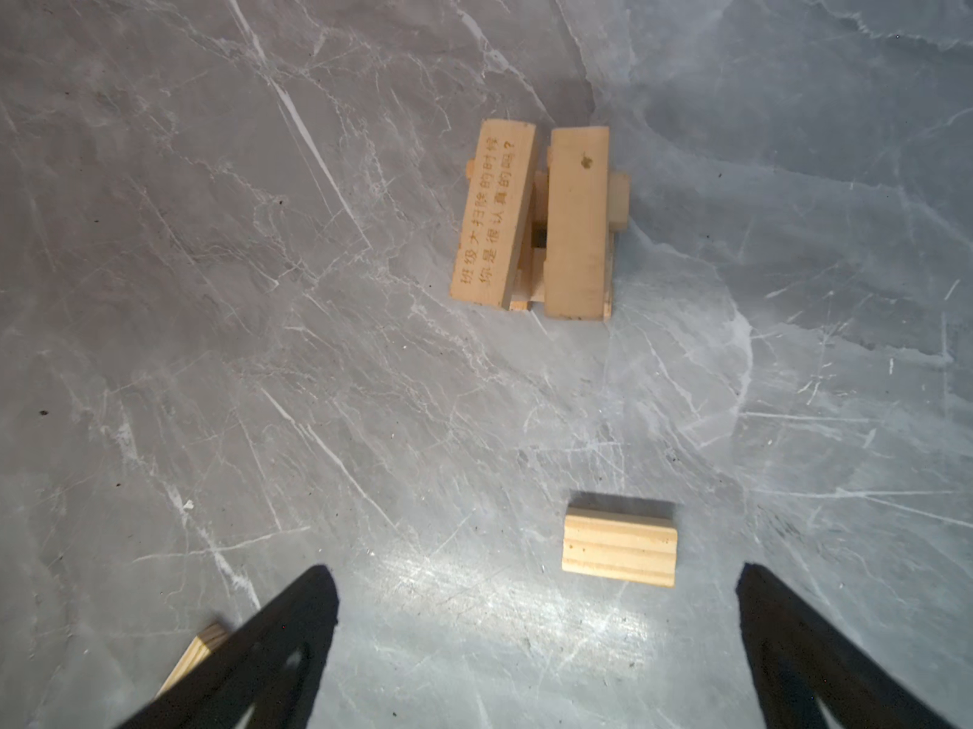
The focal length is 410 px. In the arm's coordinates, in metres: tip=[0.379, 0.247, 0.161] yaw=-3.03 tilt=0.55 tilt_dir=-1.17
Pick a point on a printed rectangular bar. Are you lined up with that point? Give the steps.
Printed rectangular bar: pixel (490, 231)
Spot straight below the gripper: (574, 460)
Gap right in the picture ~ -0.031 m
Gap up in the picture ~ 0.103 m
Picture right, in the arm's axes = (cos(yaw), sin(yaw)) = (cos(-3.03), sin(-3.03)) = (-0.994, -0.111)
Picture up, in the arm's axes = (-sin(yaw), cos(yaw)) = (0.111, -0.994)
Move = gap right * picture right + gap up * picture up = -0.031 * (-0.994, -0.111) + 0.103 * (0.111, -0.994) = (0.042, -0.099) m
New position = tip + move = (0.379, 0.247) + (0.042, -0.099) = (0.421, 0.148) m
Distance to move = sqrt(0.042**2 + (-0.099)**2) = 0.108 m
Lined up (within 0.02 m)? 0.108 >= 0.02, so no
